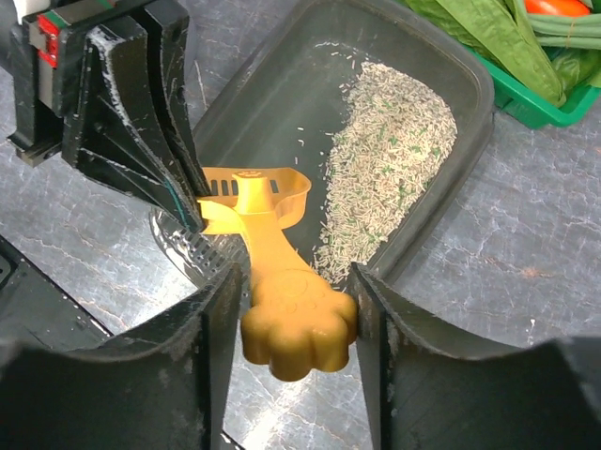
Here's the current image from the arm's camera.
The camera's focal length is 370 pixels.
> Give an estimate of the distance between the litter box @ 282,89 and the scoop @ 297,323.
~396mm.
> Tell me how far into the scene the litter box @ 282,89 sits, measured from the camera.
~457mm.
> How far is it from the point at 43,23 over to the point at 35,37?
~6mm.
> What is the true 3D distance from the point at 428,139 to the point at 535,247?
~179mm.
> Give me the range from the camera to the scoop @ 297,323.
~117mm.
